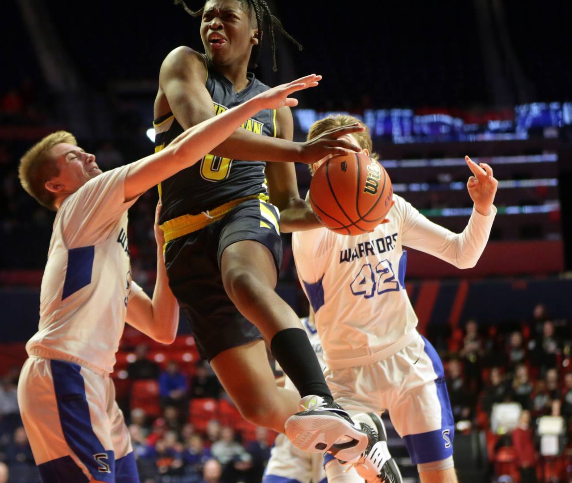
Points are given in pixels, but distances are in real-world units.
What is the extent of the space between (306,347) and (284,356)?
0.11m

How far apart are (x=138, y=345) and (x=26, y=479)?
202 inches

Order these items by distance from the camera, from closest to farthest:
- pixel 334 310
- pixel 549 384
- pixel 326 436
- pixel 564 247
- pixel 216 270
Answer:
pixel 326 436, pixel 216 270, pixel 334 310, pixel 549 384, pixel 564 247

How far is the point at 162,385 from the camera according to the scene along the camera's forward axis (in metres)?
14.7

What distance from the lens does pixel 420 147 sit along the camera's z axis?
1801 centimetres

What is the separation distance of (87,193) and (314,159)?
1103 mm

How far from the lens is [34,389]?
367 centimetres

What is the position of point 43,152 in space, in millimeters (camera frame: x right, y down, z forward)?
(-1206, -442, 4095)

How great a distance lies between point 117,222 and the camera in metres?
3.96

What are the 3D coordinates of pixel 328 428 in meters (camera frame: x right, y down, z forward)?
(0.16, 0.72, 3.17)

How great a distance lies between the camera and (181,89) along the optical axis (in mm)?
3844

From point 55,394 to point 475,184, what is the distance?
8.32 ft

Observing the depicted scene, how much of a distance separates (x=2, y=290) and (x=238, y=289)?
13340 millimetres

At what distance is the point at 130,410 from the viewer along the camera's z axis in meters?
14.6

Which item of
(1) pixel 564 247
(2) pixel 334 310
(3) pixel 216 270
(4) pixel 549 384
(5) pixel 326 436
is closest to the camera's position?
(5) pixel 326 436

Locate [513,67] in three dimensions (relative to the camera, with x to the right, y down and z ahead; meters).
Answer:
(5.51, -4.21, 20.06)

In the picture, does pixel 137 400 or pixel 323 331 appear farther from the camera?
pixel 137 400

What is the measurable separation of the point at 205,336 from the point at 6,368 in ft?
44.8

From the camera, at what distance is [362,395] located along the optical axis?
4485 mm

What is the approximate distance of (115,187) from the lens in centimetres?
375

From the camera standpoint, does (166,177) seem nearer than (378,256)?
Yes

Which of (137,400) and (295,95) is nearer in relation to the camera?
(137,400)

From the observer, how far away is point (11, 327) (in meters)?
15.8
